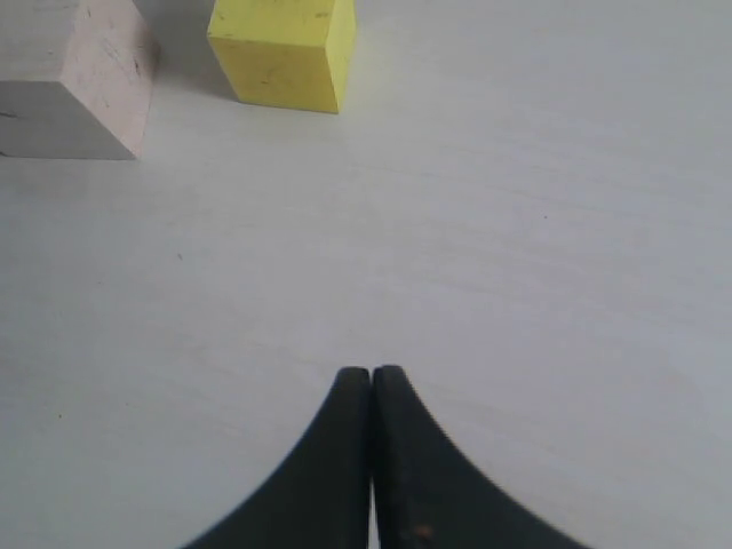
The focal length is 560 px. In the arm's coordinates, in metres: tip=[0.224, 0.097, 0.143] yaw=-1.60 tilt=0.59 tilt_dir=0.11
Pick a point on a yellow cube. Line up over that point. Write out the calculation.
Yellow cube: at (283, 50)
Where the gripper would land: (390, 396)
Error right in the image ≈ -0.053 m
Error up in the image ≈ 0.166 m
Image right, in the arm's axes = (cos(yaw), sin(yaw)) = (cos(-1.60), sin(-1.60)) = (-0.029, -1.000)
Image up, in the arm's axes = (-sin(yaw), cos(yaw)) = (1.000, -0.029)
Move = error right · image right + error up · image up = -0.053 · (-0.029, -1.000) + 0.166 · (1.000, -0.029) = (0.168, 0.048) m
Target = tip + move = (0.224, 0.097) + (0.168, 0.048) = (0.392, 0.145) m
Length of the move = √(0.168² + 0.048²) = 0.175 m
Lined up before moving (within 0.02 m)? 0.175 ≥ 0.02, so no
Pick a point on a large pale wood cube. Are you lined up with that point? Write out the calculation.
Large pale wood cube: at (77, 57)
Where the gripper would land: (390, 396)
Error right in the image ≈ -0.145 m
Error up in the image ≈ 0.153 m
Image right, in the arm's axes = (cos(yaw), sin(yaw)) = (cos(-1.60), sin(-1.60)) = (-0.029, -1.000)
Image up, in the arm's axes = (-sin(yaw), cos(yaw)) = (1.000, -0.029)
Move = error right · image right + error up · image up = -0.145 · (-0.029, -1.000) + 0.153 · (1.000, -0.029) = (0.157, 0.141) m
Target = tip + move = (0.224, 0.097) + (0.157, 0.141) = (0.381, 0.238) m
Length of the move = √(0.157² + 0.141²) = 0.211 m
Lined up (within 0.02 m)? 0.211 ≥ 0.02, so no
